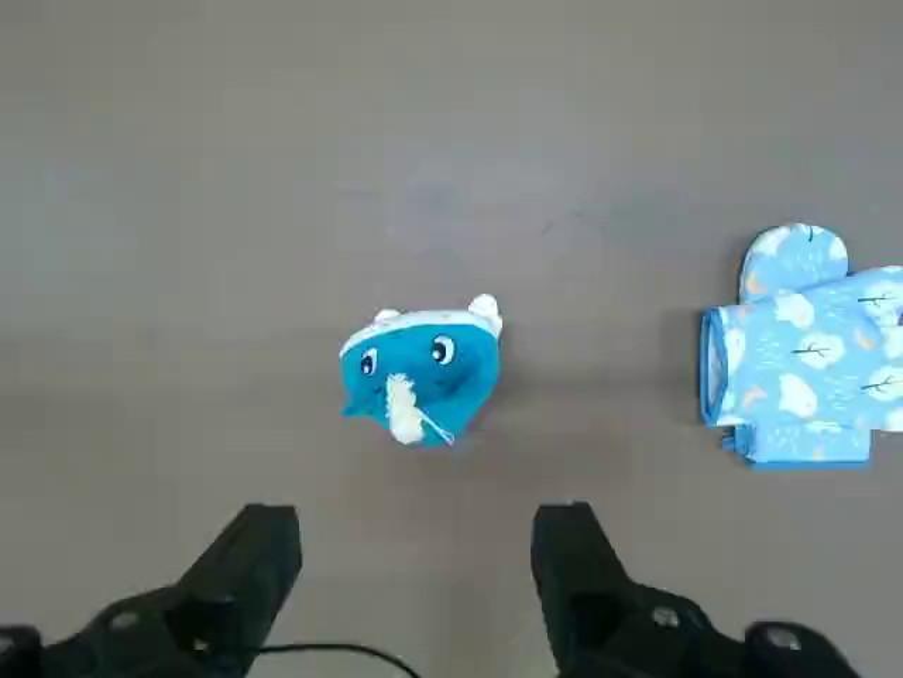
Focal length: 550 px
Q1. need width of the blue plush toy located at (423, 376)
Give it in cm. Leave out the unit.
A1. 13.1

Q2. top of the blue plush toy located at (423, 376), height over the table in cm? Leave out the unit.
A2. 18.7

